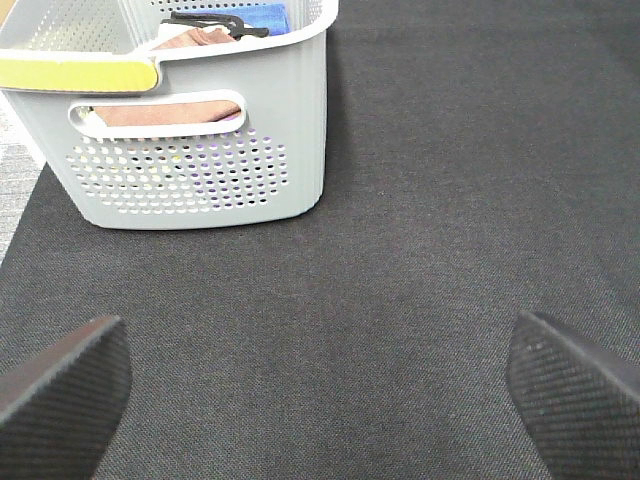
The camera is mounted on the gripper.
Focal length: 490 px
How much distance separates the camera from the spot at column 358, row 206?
It's roughly 17.1 in from the lens.
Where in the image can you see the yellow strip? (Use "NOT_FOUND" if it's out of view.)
column 75, row 71
